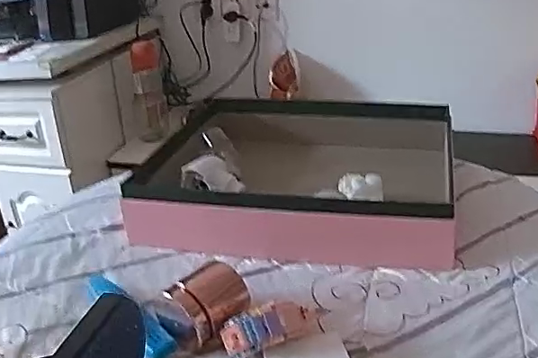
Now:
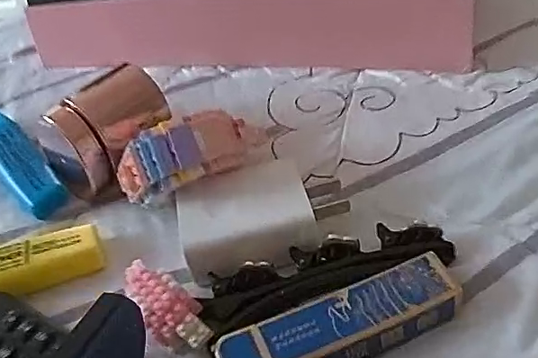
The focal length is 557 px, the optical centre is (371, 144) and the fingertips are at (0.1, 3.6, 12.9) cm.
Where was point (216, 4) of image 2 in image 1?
[271, 218]
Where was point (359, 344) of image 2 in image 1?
out of view
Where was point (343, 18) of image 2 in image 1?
[363, 232]
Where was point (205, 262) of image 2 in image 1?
out of view
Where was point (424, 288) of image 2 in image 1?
out of view
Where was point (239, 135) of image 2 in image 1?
[304, 317]
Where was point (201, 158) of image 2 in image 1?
[283, 331]
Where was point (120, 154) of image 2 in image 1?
[221, 323]
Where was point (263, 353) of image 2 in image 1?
out of view
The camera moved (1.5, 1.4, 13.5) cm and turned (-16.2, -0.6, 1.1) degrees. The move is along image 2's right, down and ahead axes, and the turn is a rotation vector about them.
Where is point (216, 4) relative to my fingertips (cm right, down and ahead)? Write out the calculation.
Same point in image 1: (271, 218)
Lens distortion: too large to triangulate
Depth by eye ≈ 29.2 cm
Right of the camera ≈ -8.6 cm
Down from the camera ≈ -7.7 cm
From the fingertips = (right, down, depth) - fingertips = (-8.6, -7.7, 29.2) - (0.1, 3.6, 12.9) = (-8.7, -11.3, 16.3) cm
If I closed now, would that point be between the fingertips? no
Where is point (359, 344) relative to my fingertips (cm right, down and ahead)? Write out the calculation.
Same point in image 1: out of view, so can't triangulate
Depth by eye ≈ 16.1 cm
Right of the camera ≈ -0.4 cm
Down from the camera ≈ 6.1 cm
From the fingertips = (right, down, depth) - fingertips = (-0.4, 6.1, 16.1) - (0.1, 3.6, 12.9) = (-0.5, 2.5, 3.2) cm
If I closed now, would that point be between the fingertips? no
